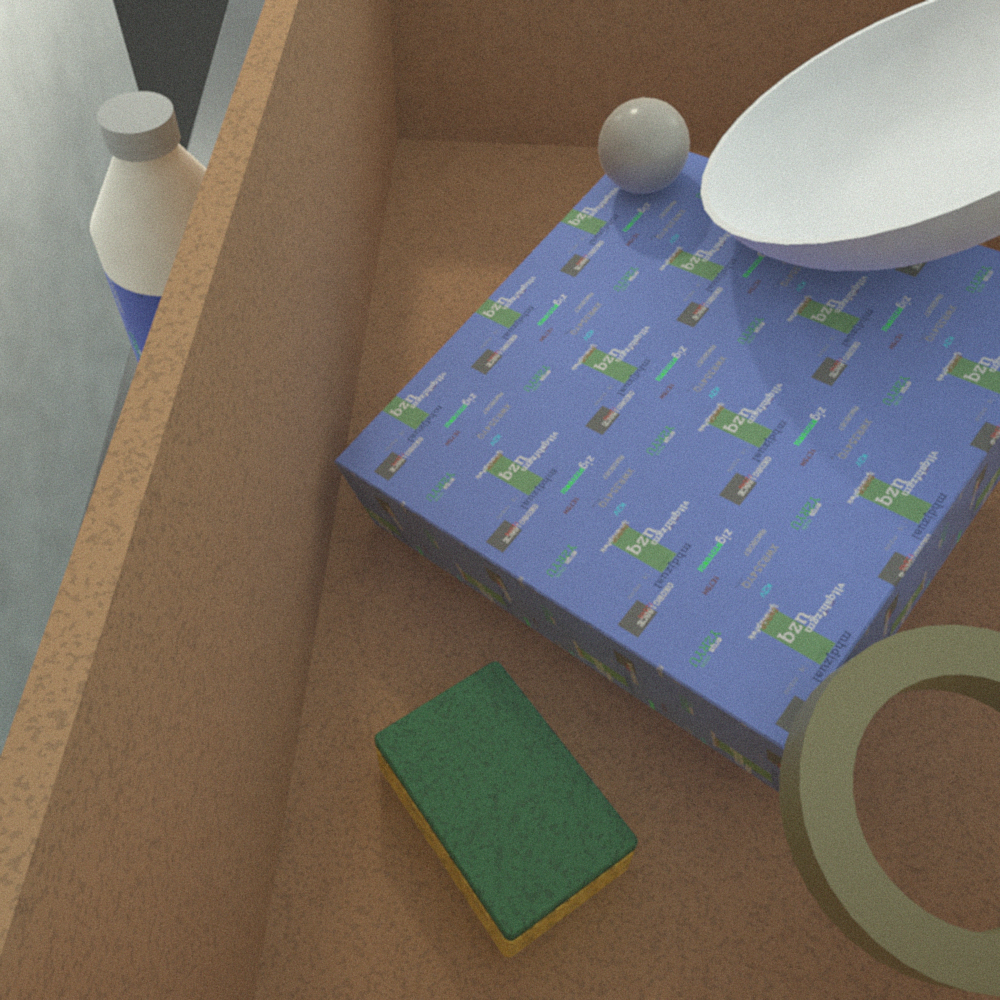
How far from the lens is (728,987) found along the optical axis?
37.4 cm

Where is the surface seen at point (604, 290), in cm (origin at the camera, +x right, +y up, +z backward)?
(4.8, 9.6, -46.7)

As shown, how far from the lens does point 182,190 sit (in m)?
0.427

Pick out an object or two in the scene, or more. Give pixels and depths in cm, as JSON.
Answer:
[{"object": "sponge", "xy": [504, 806], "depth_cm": 38.2}, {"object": "box", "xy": [698, 455], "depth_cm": 40.6}]

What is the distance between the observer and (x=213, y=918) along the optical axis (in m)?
0.308

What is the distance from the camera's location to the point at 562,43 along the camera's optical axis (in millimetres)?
631

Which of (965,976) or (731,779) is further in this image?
(731,779)

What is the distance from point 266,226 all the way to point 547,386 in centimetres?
15.1

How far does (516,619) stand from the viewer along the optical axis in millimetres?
465

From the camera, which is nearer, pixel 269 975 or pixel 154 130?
pixel 269 975

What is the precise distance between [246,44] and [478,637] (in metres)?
0.535

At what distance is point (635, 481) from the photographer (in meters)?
0.407

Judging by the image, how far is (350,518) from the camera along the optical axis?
1.633 feet

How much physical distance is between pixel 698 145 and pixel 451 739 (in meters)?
0.465

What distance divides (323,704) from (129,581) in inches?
8.78

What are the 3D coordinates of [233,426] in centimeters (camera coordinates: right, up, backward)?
(-8.0, 2.2, -30.7)

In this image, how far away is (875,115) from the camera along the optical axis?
0.471 m
